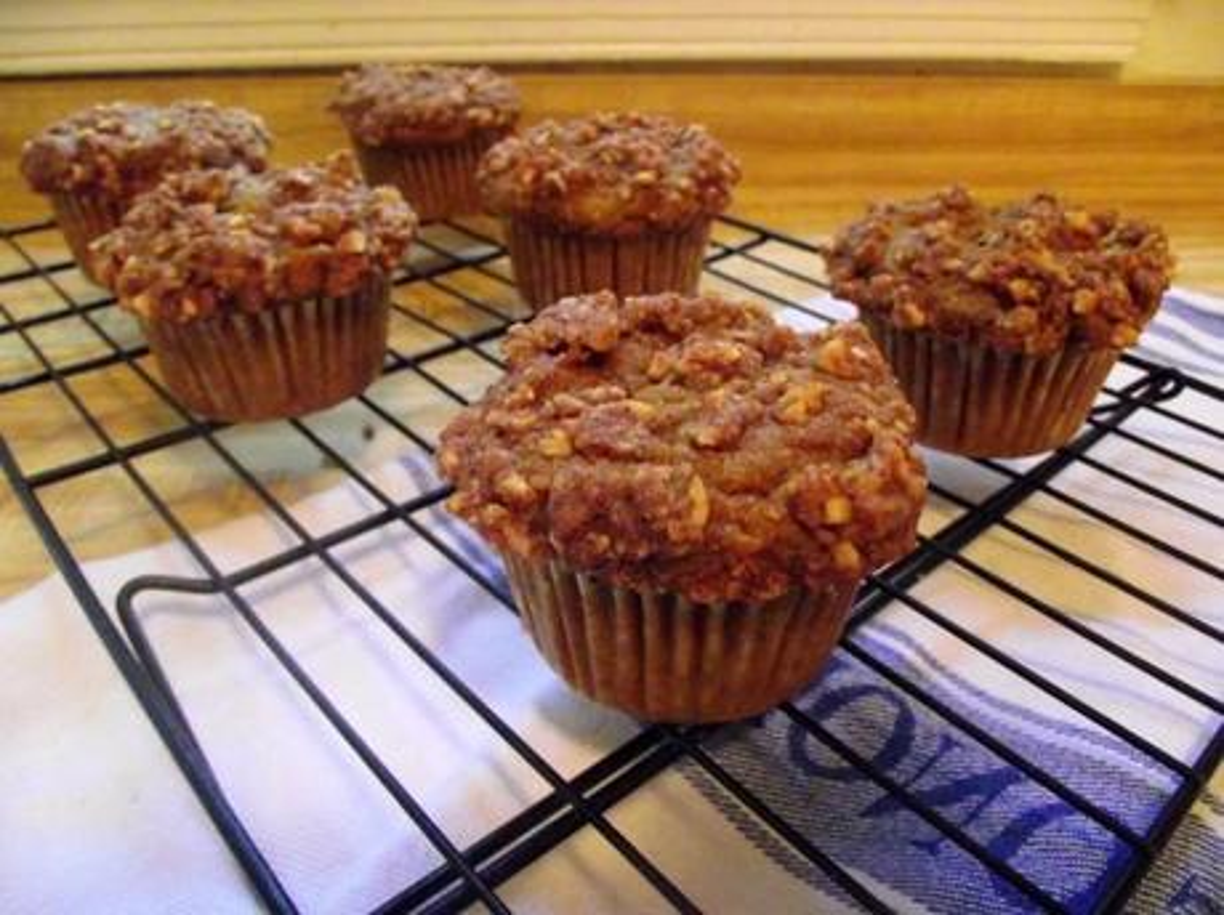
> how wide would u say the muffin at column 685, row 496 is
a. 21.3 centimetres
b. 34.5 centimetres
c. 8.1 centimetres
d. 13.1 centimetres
c.
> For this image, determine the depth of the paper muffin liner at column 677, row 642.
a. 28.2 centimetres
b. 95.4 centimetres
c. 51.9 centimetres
a.
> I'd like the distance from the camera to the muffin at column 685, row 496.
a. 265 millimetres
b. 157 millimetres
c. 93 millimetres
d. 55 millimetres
a.
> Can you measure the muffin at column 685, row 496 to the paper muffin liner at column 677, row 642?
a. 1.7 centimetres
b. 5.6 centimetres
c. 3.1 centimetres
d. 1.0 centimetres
c.
